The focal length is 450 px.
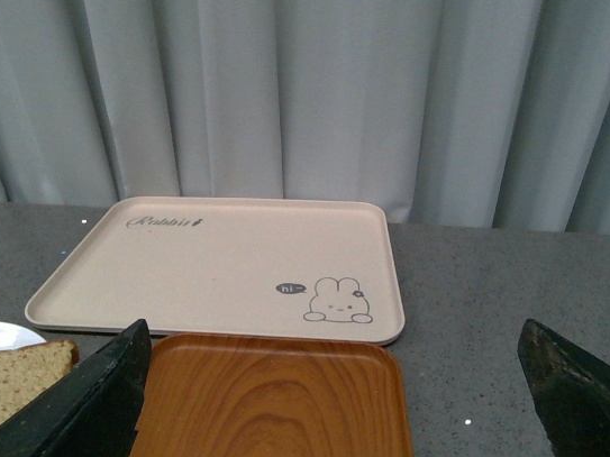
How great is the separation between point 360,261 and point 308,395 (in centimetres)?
19.8

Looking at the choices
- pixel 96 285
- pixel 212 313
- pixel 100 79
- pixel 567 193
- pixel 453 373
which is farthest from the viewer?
pixel 567 193

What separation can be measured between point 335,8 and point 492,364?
0.397m

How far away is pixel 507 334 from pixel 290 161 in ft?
1.091

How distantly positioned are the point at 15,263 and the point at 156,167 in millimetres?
209

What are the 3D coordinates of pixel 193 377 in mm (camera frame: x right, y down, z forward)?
(-95, 127, 375)

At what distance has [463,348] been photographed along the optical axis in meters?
0.412

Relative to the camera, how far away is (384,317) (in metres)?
0.444

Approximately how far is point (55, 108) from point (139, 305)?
30.1 cm

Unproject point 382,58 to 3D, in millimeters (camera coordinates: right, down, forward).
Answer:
(88, -194, 512)

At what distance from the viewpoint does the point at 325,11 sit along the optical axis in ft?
1.623

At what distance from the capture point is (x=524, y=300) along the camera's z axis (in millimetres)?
473

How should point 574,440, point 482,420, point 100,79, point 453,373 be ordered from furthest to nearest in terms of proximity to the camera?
point 100,79 > point 453,373 > point 482,420 > point 574,440

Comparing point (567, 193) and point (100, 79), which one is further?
point (567, 193)

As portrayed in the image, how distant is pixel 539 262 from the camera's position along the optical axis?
532 millimetres

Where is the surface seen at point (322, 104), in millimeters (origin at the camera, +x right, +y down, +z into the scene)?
(22, -152, 552)

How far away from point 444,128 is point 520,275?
199 millimetres

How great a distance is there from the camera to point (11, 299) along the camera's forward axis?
0.471 meters

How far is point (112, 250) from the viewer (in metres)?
0.538

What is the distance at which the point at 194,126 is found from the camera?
0.582 meters

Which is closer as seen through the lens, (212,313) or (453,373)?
(453,373)

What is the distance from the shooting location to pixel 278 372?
0.382 meters

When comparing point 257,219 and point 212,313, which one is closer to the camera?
point 212,313
